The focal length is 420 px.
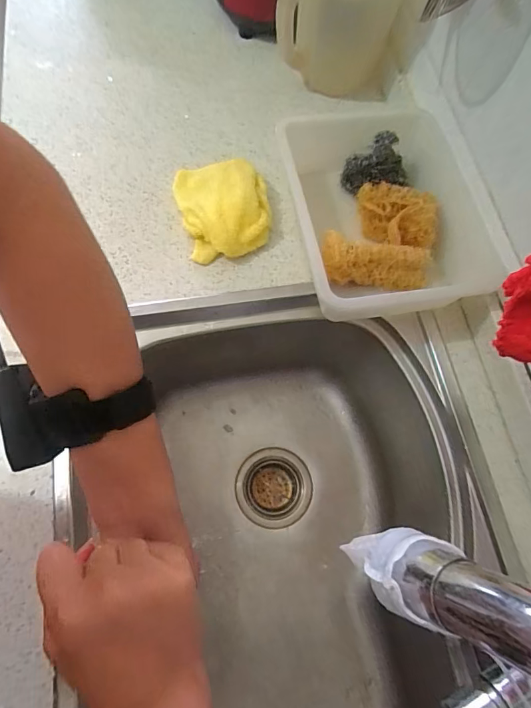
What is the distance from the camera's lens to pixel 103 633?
215mm

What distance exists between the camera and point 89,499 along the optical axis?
0.908ft

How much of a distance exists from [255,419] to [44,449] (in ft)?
1.211

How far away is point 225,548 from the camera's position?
1.879 ft

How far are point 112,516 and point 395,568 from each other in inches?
7.72

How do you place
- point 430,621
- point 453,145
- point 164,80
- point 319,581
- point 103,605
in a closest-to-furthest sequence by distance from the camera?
point 430,621 < point 103,605 < point 453,145 < point 319,581 < point 164,80

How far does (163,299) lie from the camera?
48.0 centimetres

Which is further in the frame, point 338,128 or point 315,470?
point 315,470

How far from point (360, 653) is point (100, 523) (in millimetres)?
425

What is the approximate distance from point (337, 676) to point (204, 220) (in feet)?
1.877

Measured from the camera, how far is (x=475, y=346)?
478 millimetres

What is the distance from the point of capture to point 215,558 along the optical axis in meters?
0.565

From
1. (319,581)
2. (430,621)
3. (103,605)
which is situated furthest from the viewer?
(319,581)

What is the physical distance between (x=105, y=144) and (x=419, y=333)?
46.8 centimetres

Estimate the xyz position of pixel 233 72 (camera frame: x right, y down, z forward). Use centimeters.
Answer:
(-4.7, -40.9, 61.6)

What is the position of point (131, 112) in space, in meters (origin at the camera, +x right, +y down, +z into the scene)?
(-0.183, -0.331, 0.579)

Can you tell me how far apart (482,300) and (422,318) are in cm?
6.6

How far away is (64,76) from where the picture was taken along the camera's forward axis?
595 millimetres

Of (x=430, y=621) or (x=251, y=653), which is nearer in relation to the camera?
(x=430, y=621)

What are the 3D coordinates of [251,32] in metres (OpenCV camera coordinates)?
(-0.020, -0.474, 0.624)

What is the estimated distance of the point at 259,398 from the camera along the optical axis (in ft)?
2.089

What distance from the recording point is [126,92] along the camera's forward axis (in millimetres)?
590
